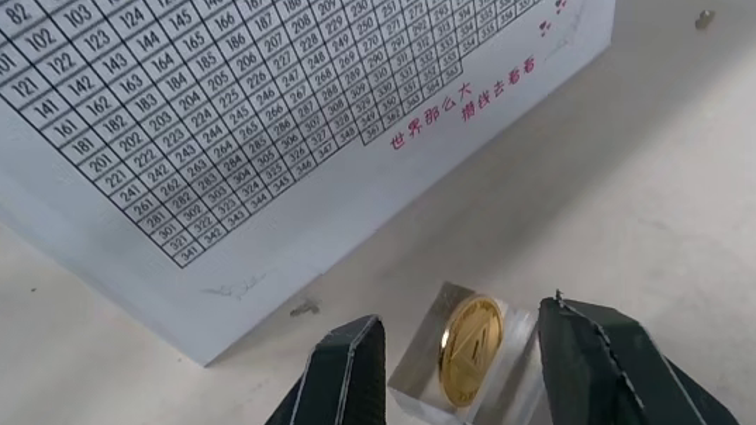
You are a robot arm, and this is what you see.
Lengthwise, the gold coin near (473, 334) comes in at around 2 cm.
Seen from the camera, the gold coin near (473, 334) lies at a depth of 11 cm.
